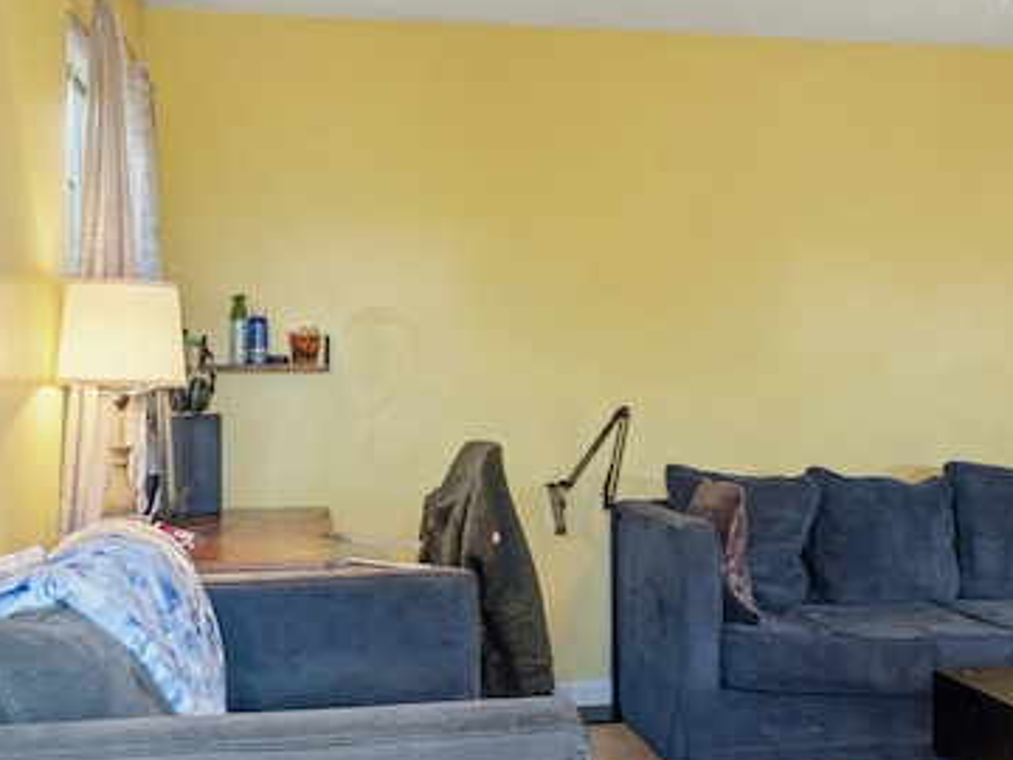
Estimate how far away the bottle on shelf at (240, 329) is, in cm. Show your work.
Endpoints: (239, 292), (237, 365)
True span ≈ 25.7 cm
Span in pixels = √((239 − 237)² + (365 − 292)²) = 73 px
Focal length ≈ 1170 px
Distance from the camera = focal length × true span ÷ span in pixels = 1170 × 25.7 ÷ 73 = 411.9 cm
